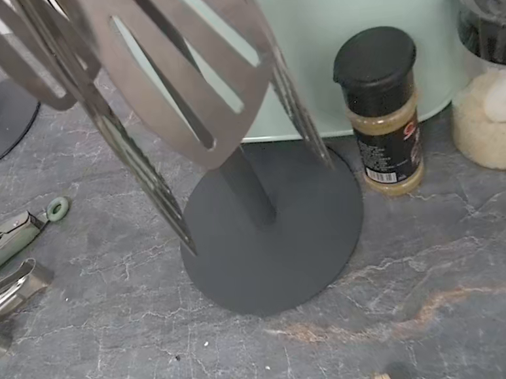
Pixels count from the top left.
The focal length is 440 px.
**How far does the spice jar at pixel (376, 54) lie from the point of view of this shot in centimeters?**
22.6

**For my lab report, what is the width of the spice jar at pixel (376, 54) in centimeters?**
3.7

